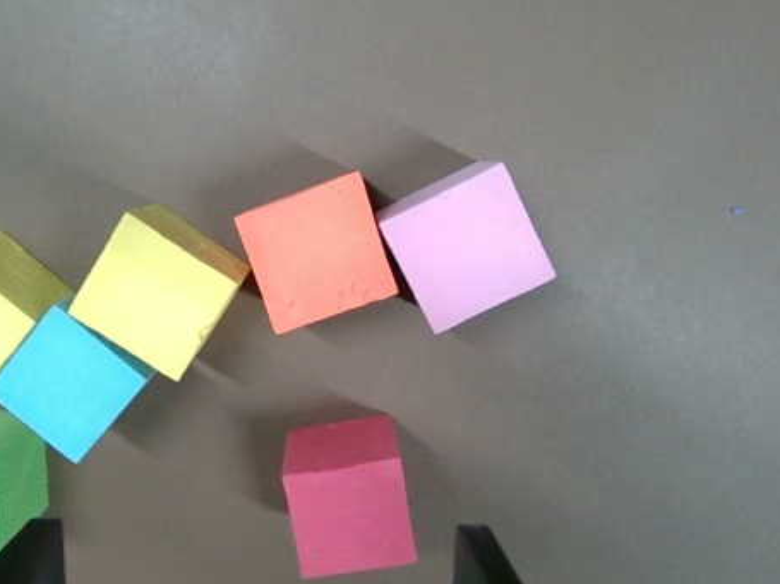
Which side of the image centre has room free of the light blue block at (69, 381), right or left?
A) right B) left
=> A
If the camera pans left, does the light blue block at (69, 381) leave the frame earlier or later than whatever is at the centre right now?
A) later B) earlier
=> A
